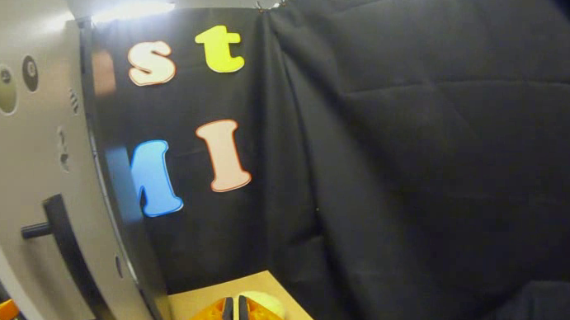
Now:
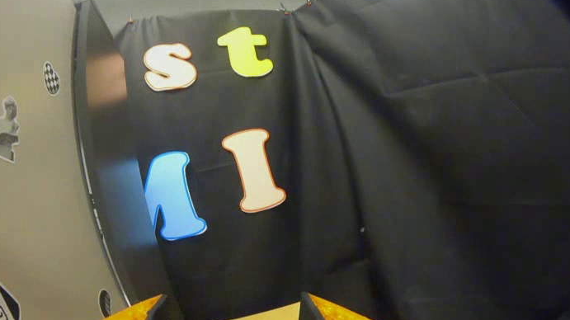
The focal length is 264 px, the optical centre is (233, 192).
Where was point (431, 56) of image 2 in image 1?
[388, 64]
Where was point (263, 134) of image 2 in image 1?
[232, 124]
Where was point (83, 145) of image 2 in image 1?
[97, 149]
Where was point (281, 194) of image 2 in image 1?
[247, 176]
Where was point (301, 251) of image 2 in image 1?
[264, 226]
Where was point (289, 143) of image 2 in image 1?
[256, 133]
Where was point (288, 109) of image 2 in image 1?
[256, 102]
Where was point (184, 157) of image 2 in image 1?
[163, 145]
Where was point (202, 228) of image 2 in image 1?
[179, 206]
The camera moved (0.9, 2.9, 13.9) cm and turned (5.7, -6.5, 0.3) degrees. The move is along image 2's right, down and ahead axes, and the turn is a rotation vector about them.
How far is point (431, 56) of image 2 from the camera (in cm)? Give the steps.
Match in image 1: (388, 64)
Lens distortion: too large to triangulate
Depth ~ 49.3 cm
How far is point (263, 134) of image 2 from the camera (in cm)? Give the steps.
Match in image 1: (232, 124)
Lens distortion: too large to triangulate
Depth ~ 92.3 cm
